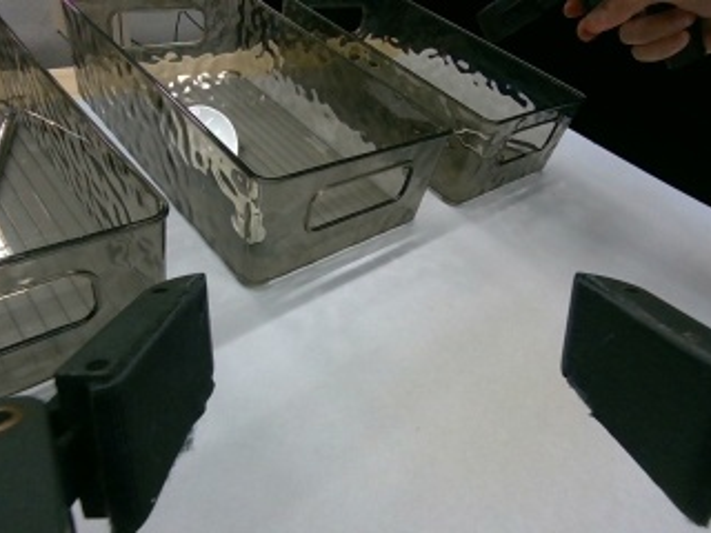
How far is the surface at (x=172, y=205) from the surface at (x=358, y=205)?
129 mm
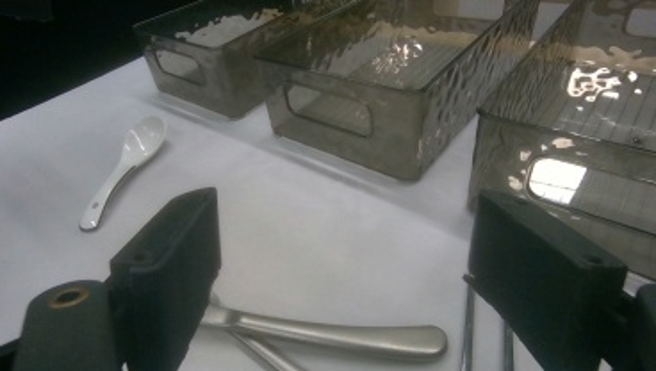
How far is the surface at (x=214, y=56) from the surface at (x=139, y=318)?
321 mm
